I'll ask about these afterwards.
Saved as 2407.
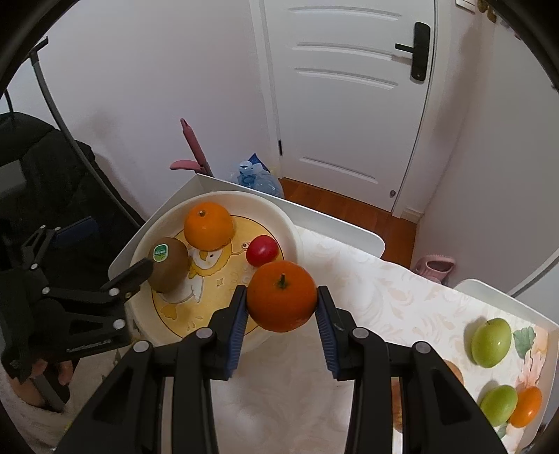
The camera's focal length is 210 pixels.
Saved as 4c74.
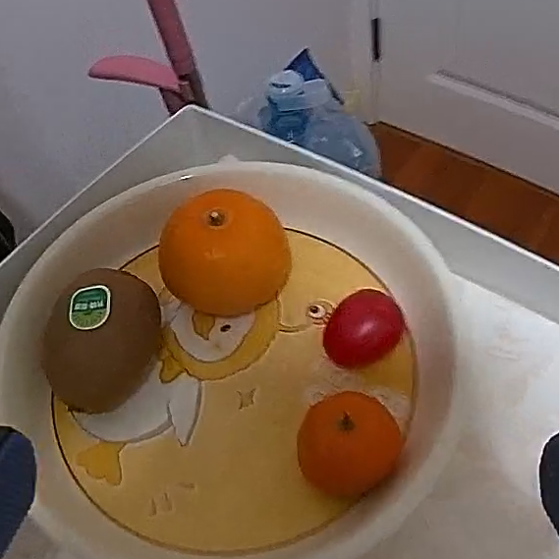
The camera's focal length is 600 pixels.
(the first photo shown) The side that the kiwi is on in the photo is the left.
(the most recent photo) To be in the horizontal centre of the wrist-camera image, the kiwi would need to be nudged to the right.
